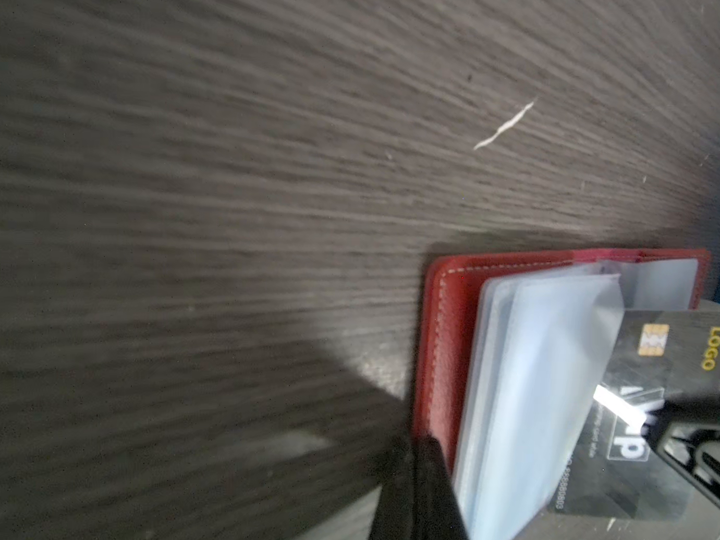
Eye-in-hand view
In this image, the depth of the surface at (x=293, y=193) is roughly 6.5 cm.
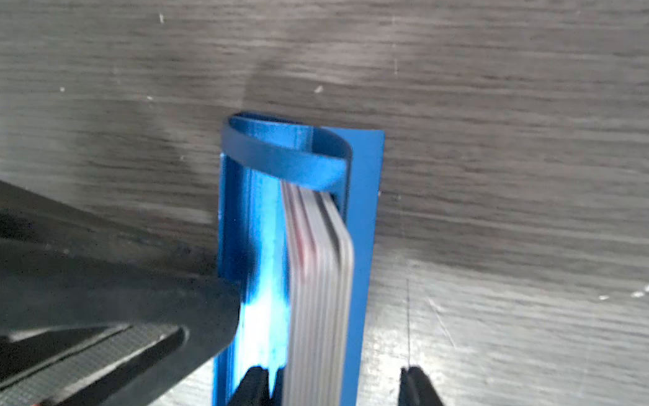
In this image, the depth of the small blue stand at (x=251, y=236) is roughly 11.8 cm.
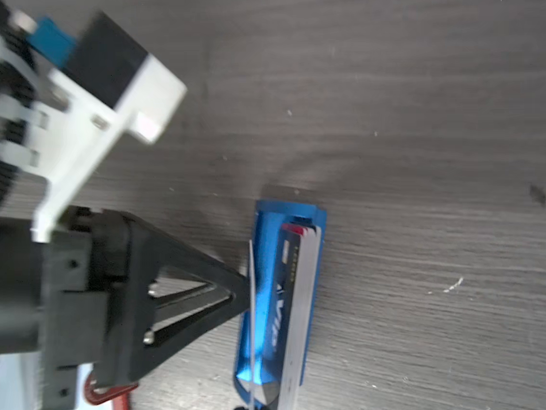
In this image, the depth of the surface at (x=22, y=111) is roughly 14.2 cm.
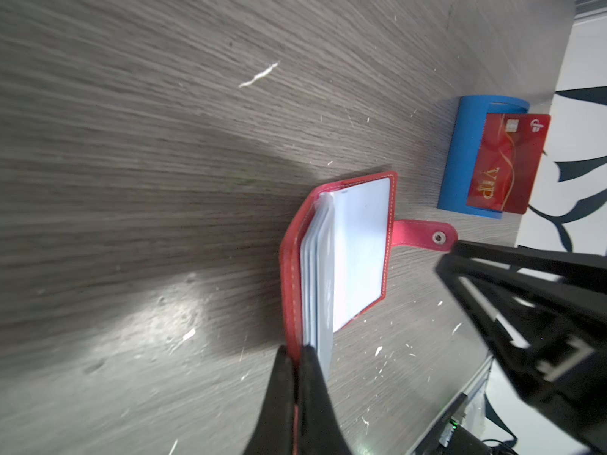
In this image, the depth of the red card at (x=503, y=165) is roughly 24.8 cm.
